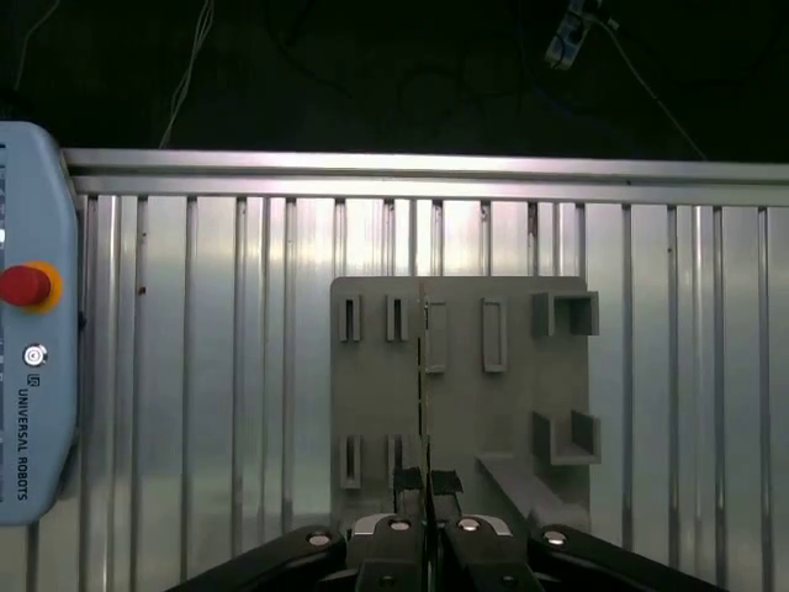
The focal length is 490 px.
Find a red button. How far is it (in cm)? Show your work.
Location: (26, 286)
Edge pixels: (25, 265), (25, 305)
Size in the image = 305 - 265 = 40 px
Physical size ≈ 2.7 cm
Depth = focal length * physical size / size in the image = 490 * 2.7 / 40 = 33.1 cm
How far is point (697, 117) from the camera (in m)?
1.267
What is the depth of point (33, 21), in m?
1.211
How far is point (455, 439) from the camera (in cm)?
38.8
